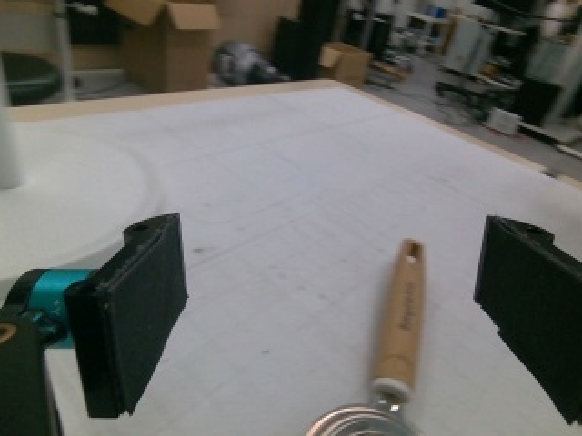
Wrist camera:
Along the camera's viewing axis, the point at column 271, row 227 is 31 centimeters out.
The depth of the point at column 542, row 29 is 332 centimeters.
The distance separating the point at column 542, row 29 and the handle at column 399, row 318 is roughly 409 centimeters.
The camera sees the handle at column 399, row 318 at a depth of 22 centimeters.
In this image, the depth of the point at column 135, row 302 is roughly 7 centimeters.
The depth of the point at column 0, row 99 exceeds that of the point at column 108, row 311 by 18 centimeters.
